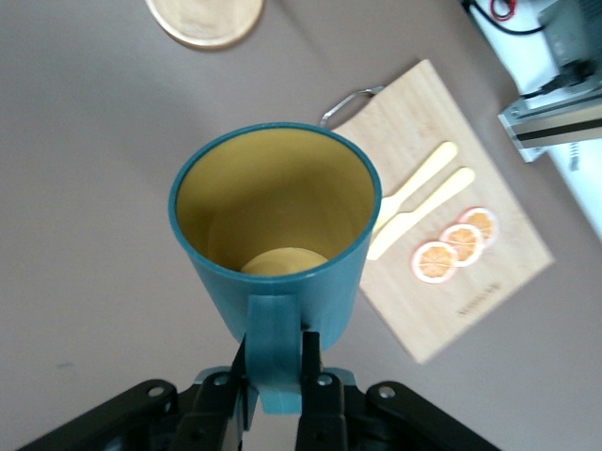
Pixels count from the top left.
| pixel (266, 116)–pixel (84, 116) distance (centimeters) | 21.5 |
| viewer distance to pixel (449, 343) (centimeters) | 51.5 |
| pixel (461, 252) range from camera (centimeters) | 48.9 |
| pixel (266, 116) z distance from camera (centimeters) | 45.4 |
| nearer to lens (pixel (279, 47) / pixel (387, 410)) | pixel (387, 410) |
